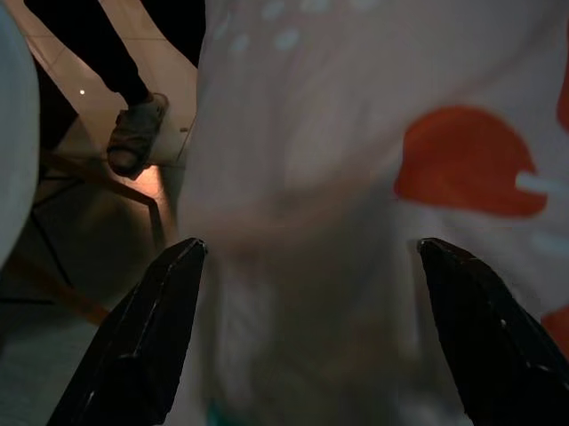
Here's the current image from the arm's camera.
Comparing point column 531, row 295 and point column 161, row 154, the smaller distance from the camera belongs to point column 531, row 295.
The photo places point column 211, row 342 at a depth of 12.7 cm.
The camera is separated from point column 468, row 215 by 11.4 cm.
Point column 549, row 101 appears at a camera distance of 11.9 cm.
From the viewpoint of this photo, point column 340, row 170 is 12.5 cm away.
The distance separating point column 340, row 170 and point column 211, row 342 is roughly 7.4 cm.
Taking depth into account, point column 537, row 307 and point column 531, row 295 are 0.4 cm apart.
